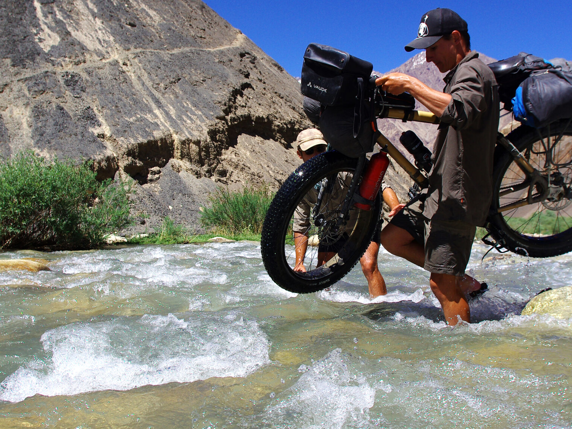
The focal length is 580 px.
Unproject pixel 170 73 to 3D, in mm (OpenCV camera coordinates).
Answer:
(-3595, -4425, 17895)

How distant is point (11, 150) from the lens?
45.1 feet

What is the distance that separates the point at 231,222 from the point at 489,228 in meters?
9.07

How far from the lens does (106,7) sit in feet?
61.5

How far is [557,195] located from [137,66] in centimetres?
1586

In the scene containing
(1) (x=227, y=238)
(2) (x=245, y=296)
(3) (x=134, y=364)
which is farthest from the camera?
(1) (x=227, y=238)

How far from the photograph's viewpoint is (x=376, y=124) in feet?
10.5

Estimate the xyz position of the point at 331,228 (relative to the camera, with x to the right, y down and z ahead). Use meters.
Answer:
(0.27, 0.08, 3.48)

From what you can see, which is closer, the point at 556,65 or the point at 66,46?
the point at 556,65

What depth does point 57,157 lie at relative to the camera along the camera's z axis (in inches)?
485

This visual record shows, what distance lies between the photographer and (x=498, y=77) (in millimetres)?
3304

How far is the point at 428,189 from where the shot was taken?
328 cm

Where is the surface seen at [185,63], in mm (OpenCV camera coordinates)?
(-3275, -4894, 18604)

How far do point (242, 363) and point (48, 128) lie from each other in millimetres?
13423

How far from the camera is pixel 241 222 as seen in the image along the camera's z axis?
480 inches

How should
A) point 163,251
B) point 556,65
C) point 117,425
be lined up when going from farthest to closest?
point 163,251 > point 556,65 > point 117,425

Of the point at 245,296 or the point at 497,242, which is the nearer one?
the point at 497,242

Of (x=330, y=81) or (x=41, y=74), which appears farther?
(x=41, y=74)

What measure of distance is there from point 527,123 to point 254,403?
85.8 inches

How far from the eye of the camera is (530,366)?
2359 millimetres

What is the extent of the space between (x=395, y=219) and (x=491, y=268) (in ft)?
12.5

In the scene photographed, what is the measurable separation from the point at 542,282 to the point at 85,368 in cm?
478

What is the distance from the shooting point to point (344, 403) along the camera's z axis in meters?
2.09
